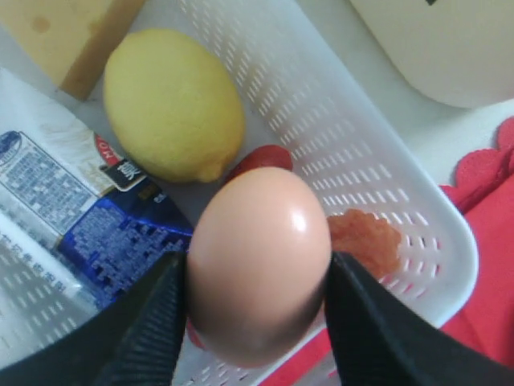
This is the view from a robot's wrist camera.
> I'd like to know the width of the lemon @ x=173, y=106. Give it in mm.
roughly 65 mm
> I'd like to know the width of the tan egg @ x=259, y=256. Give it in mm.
roughly 37 mm
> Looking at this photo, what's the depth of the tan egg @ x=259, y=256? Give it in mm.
roughly 96 mm
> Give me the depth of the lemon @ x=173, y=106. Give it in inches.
roughly 6.0 in
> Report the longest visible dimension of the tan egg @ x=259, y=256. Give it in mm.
roughly 54 mm
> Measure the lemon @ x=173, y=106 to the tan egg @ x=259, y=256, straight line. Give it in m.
roughly 0.079 m
